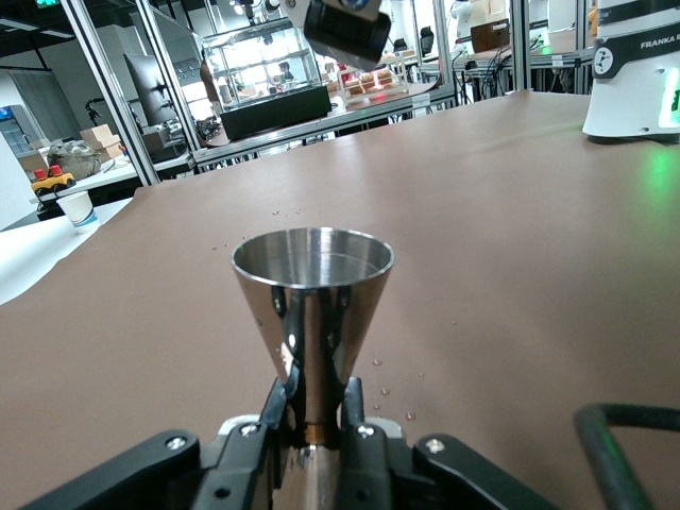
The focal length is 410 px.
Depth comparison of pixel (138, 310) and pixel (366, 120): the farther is pixel (366, 120).
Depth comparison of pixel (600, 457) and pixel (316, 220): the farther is pixel (316, 220).
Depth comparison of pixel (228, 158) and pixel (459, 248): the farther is pixel (228, 158).
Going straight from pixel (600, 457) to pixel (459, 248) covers 10.4 inches.
